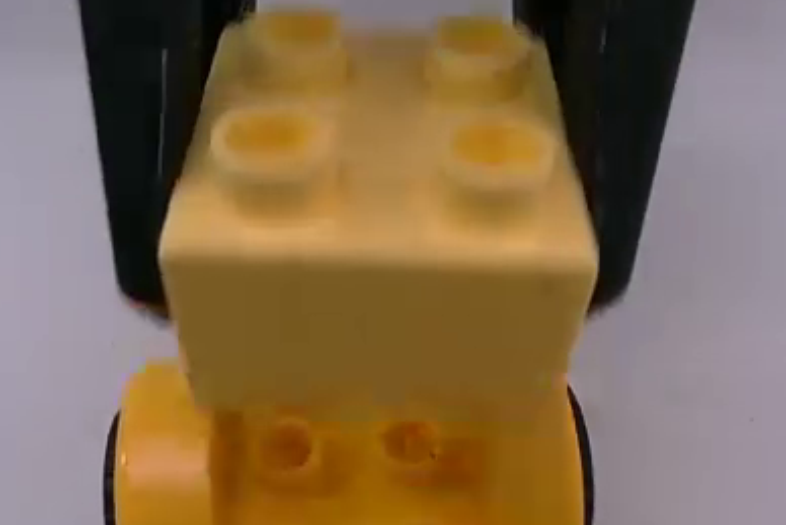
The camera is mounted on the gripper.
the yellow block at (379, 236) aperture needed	3.3 centimetres.
